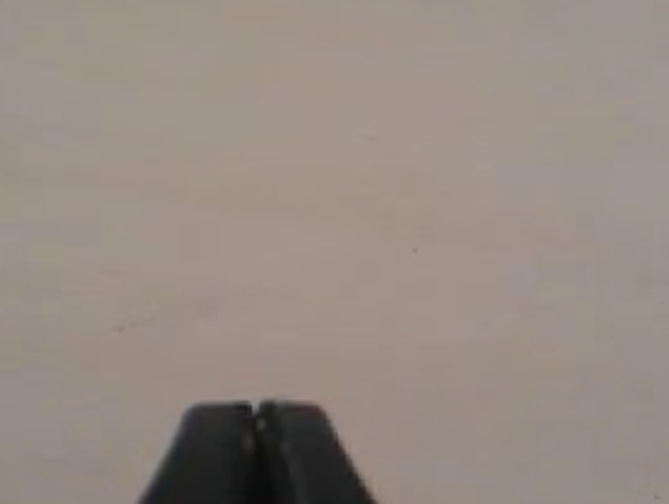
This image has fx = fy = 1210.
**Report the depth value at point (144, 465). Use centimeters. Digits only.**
33.0

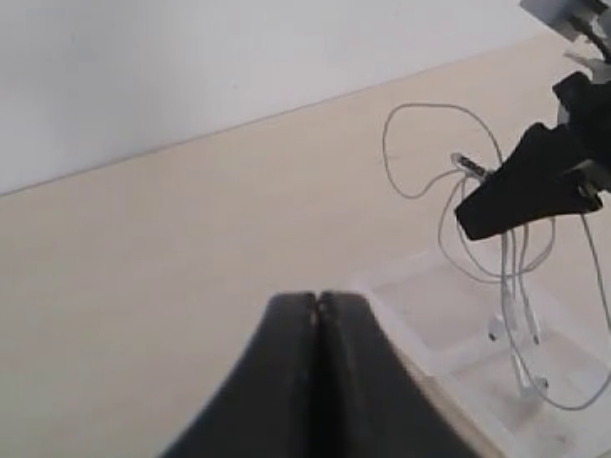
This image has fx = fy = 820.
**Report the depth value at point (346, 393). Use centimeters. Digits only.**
9.0

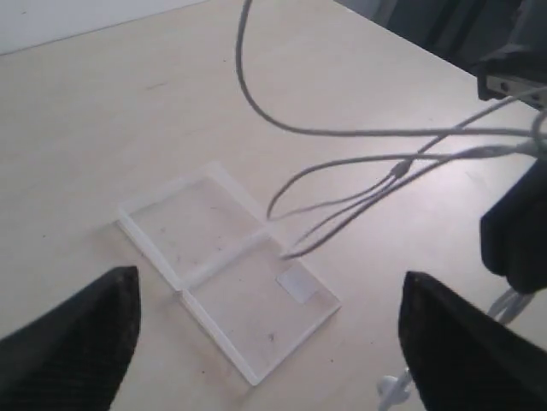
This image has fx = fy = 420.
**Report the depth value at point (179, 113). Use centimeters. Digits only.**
50.0

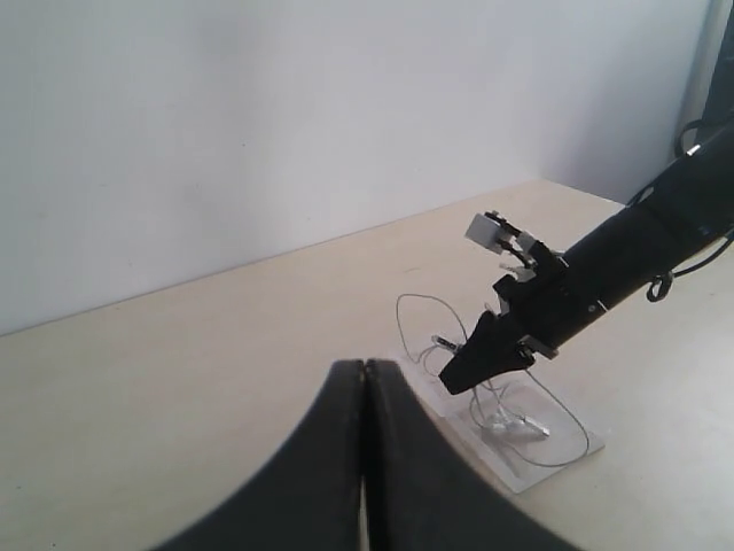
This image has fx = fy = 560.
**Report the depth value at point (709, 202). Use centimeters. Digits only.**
37.3

